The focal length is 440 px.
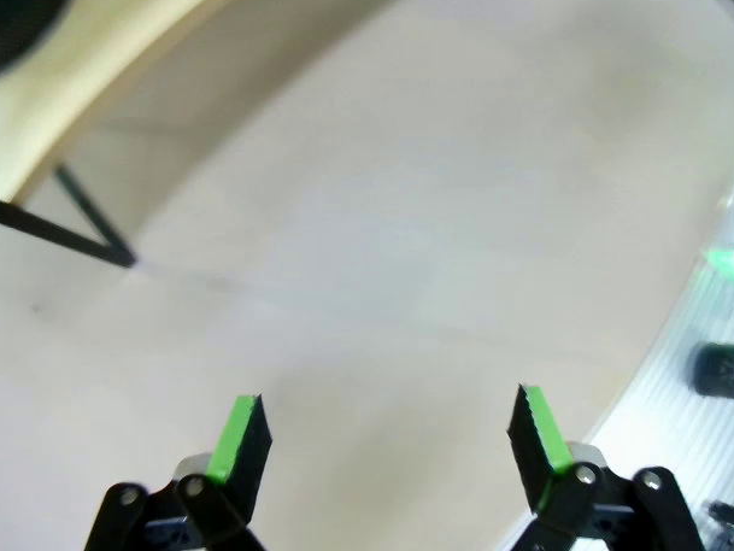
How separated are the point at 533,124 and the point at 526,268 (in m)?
0.127

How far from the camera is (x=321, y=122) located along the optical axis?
0.329 meters

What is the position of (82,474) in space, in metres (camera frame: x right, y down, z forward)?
(-0.234, 0.164, 0.279)

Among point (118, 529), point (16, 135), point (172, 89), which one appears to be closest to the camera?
point (118, 529)

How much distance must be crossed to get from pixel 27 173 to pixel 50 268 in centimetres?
18.8

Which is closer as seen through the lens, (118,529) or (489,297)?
(118,529)

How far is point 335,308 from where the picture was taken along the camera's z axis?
12.48 inches

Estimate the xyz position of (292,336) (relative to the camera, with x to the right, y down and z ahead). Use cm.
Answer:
(-5.4, 4.5, 31.2)

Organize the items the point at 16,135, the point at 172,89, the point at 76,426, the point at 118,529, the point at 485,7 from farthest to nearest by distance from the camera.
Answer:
1. the point at 485,7
2. the point at 172,89
3. the point at 76,426
4. the point at 16,135
5. the point at 118,529

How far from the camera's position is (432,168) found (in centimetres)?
33.4

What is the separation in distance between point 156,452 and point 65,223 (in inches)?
7.88

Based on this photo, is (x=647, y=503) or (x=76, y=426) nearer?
(x=647, y=503)

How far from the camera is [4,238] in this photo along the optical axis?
11.48 inches

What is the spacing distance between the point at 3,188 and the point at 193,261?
0.170 metres

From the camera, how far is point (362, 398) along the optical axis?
313 mm

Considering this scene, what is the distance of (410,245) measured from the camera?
0.327m

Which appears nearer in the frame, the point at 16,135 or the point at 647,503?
the point at 647,503

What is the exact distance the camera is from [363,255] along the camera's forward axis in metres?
0.323

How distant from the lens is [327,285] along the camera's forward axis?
318 millimetres

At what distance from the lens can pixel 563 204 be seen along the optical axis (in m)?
0.343

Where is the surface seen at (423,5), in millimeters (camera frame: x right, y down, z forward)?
(53, -249, 349)

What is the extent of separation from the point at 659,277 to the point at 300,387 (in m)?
0.337

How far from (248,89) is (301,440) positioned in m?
0.279
